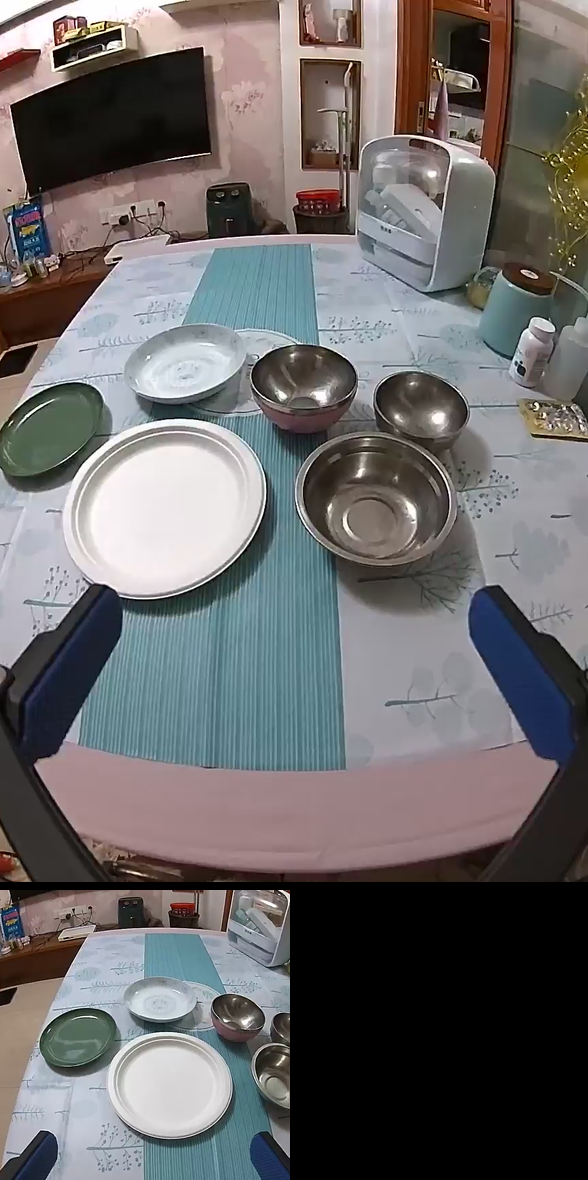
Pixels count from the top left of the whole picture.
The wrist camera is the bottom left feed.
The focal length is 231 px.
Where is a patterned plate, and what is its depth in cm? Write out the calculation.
Pixel: (159, 999)
Opposite edges: (123, 1000), (197, 1000)
Size in pixels = 197 − 123 = 74 px
Actual size ≈ 17.9 cm
Depth = focal length × actual size ÷ size in pixels = 231 × 17.9 ÷ 74 = 55.9 cm
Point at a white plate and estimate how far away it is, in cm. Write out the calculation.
Pixel: (170, 1084)
Opposite edges: (107, 1085), (232, 1085)
Size in pixels = 232 − 107 = 125 px
Actual size ≈ 22.5 cm
Depth = focal length × actual size ÷ size in pixels = 231 × 22.5 ÷ 125 = 41.6 cm
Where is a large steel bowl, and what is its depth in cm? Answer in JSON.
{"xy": [285, 1076], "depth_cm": 42.4}
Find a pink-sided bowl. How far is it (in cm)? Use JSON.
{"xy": [237, 1017], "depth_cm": 48.3}
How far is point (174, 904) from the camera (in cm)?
151.6
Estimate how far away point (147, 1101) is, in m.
0.400
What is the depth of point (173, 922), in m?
1.614
